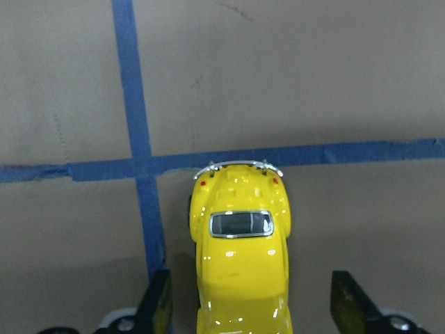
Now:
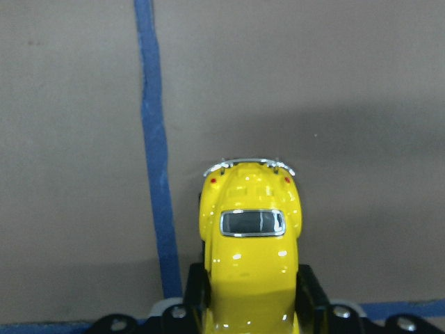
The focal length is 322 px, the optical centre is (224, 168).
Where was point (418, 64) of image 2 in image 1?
out of view
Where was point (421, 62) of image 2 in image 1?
out of view
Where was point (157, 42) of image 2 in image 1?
out of view
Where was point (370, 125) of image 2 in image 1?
out of view
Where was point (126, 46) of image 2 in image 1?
out of view
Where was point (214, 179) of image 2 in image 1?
moved
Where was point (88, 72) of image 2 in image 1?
out of view
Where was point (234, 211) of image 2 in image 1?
moved
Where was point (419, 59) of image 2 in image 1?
out of view
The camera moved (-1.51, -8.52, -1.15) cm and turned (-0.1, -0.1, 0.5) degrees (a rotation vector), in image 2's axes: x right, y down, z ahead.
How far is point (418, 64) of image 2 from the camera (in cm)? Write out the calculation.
Match in image 1: out of view, so can't triangulate
Depth ≈ 15.1 cm
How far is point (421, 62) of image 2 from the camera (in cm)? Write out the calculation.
Match in image 1: out of view, so can't triangulate
Depth ≈ 15.1 cm
